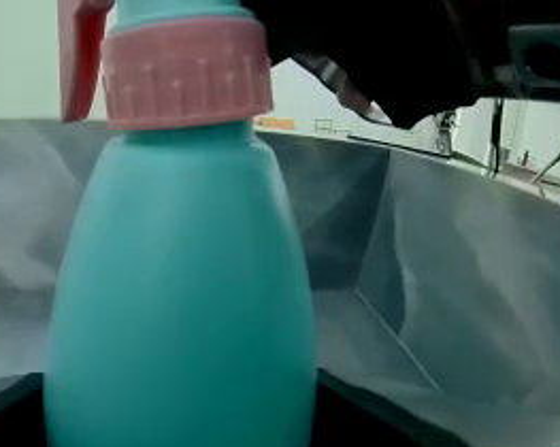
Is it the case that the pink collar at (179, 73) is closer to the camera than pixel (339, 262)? Yep
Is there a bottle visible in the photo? Yes, there is.
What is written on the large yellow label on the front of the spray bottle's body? The visible front of the spray bottle's body is plain and bears no yellow label.
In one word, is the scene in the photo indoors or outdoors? Indoors.
